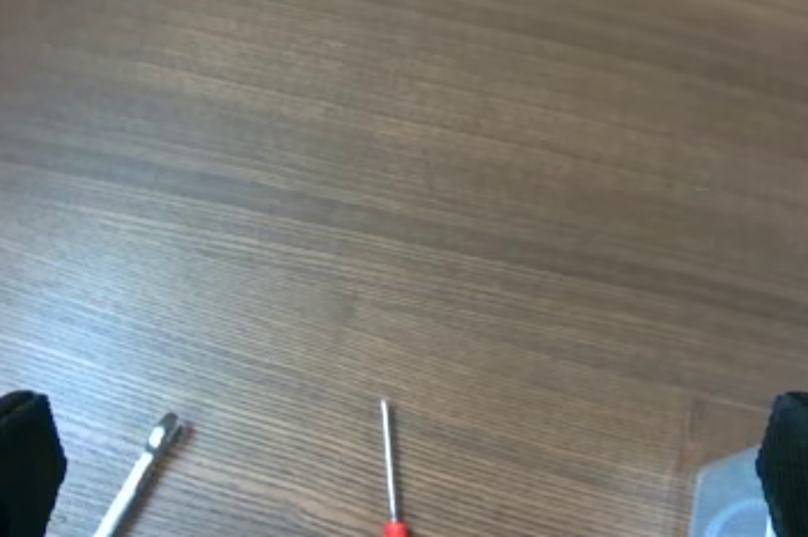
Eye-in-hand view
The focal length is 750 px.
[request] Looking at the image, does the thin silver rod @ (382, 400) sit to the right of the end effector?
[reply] No.
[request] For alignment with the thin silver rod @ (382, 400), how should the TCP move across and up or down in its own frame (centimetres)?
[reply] left: 1.6, down: 17.0
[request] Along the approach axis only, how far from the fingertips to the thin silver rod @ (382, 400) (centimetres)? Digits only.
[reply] 18.4
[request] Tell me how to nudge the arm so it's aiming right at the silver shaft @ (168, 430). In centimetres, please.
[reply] left: 10.7, down: 17.2
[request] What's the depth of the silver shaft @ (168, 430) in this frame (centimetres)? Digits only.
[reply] 32.1
